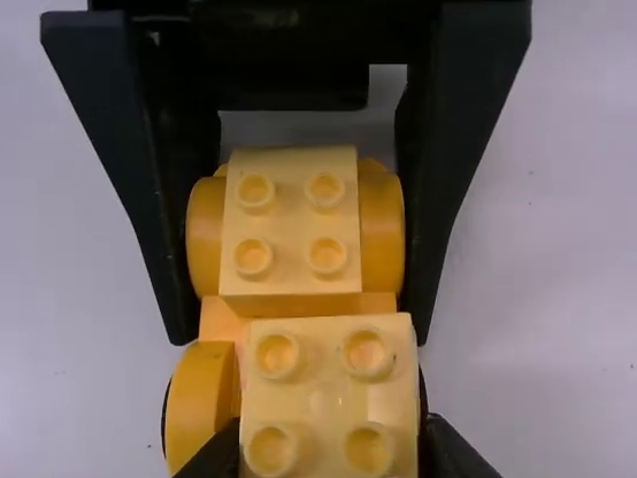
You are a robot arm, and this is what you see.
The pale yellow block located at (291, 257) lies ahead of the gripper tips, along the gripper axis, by 1.5cm.
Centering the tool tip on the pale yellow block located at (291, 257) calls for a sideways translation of 0.9cm to the left.
